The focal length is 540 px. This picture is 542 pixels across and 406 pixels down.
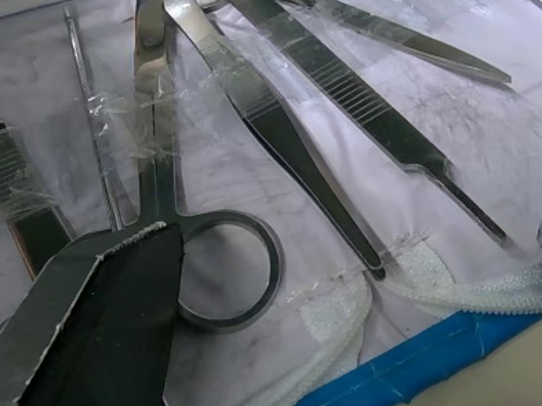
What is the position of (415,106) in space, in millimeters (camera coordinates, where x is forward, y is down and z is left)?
(126, -23, -34)

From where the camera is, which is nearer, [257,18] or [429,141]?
[429,141]

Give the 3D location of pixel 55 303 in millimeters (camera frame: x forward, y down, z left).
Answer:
(64, 12, 25)

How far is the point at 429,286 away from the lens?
99 mm

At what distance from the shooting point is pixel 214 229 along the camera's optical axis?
0.113 metres

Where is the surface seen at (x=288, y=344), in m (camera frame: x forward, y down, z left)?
(0.096, 0.025, -0.003)

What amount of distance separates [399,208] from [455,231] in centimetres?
1.2

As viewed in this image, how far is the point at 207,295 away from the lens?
104mm

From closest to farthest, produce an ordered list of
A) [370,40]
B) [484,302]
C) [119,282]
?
[119,282] → [484,302] → [370,40]

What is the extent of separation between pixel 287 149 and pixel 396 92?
0.101 feet

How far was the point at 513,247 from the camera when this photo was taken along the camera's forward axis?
101 mm

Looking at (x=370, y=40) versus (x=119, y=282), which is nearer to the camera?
(x=119, y=282)

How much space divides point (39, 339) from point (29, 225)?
2.51 inches

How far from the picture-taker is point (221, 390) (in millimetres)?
93

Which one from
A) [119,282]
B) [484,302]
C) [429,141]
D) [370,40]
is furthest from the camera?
[370,40]

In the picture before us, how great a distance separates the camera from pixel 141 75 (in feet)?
0.476

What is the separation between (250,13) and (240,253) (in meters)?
0.082

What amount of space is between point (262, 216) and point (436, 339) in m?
0.042

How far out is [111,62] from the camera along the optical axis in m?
0.151

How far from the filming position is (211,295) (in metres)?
0.104

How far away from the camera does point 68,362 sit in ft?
0.201

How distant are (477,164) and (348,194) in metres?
0.029
